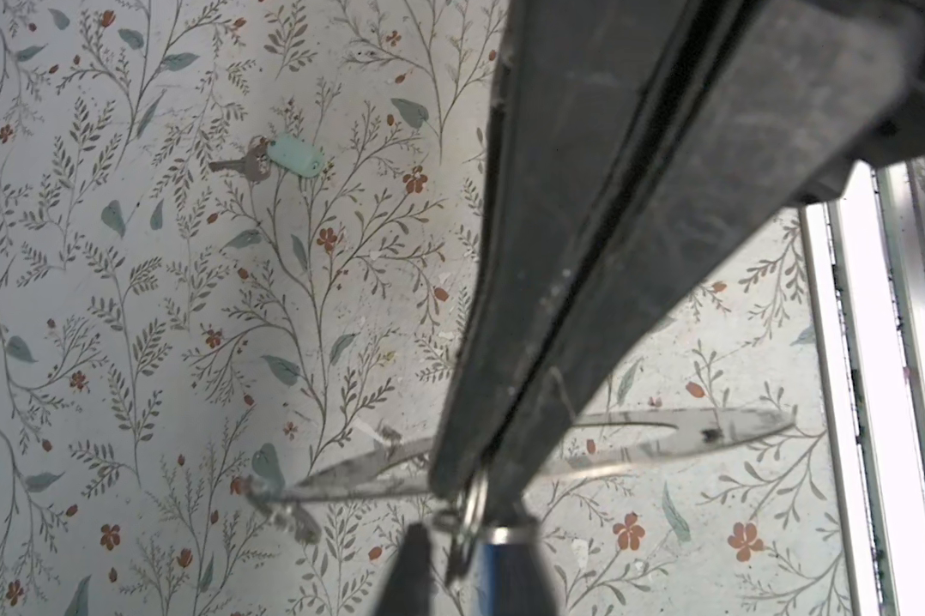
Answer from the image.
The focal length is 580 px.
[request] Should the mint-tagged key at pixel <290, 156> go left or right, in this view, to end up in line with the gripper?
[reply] Right.
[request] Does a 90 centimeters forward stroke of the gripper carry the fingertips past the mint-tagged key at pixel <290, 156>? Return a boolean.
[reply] True
